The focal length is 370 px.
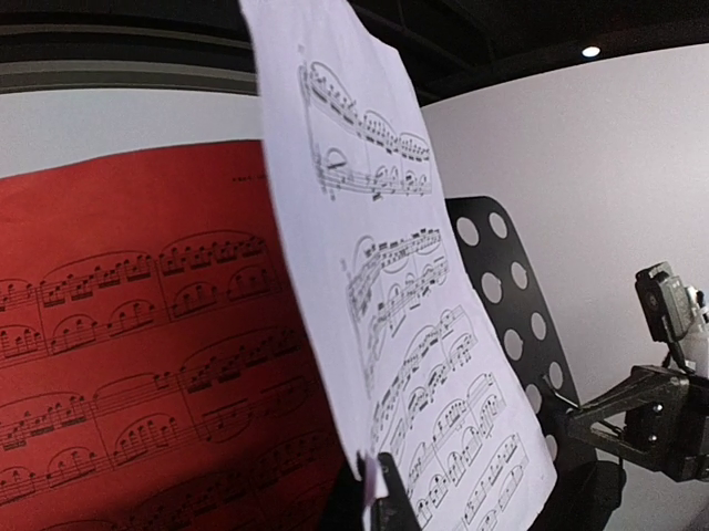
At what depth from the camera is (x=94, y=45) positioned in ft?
4.65

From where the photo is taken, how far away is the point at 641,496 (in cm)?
52.5

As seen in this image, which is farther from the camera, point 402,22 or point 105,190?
point 402,22

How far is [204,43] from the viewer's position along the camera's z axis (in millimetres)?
1890

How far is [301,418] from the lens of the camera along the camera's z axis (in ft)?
0.46

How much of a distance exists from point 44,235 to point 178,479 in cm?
10.5

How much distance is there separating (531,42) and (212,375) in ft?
12.31

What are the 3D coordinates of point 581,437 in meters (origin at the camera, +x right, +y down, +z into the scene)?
(0.146, 0.108, 0.206)

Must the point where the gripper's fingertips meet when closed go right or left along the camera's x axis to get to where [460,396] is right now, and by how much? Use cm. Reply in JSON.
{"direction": "right", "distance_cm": 4.9}

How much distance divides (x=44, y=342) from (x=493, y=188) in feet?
2.31

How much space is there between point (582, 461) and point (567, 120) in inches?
21.47

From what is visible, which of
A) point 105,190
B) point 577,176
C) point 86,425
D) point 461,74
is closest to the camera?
point 86,425

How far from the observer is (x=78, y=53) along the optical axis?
4.565ft

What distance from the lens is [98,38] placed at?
1.38 metres

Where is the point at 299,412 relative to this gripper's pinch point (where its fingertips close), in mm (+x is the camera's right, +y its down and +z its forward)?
(-27, 1, 48)

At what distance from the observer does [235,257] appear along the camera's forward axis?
0.15m

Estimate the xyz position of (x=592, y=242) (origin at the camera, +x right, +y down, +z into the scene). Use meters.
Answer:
(0.392, -0.058, 0.558)

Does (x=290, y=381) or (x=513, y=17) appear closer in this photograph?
(x=290, y=381)

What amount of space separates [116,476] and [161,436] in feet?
0.08

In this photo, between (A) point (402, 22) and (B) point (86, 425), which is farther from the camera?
(A) point (402, 22)

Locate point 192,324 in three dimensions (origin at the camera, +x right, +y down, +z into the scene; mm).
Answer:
(-66, 18, 133)

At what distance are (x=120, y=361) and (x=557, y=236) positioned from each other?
661 millimetres

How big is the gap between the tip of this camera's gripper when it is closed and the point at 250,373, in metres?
0.07

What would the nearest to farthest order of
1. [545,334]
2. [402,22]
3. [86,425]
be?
[86,425]
[545,334]
[402,22]

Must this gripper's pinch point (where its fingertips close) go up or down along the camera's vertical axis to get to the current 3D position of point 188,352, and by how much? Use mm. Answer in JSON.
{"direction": "up", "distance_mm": 24}

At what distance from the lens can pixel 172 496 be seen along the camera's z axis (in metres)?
0.10

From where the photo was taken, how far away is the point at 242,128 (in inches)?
20.99
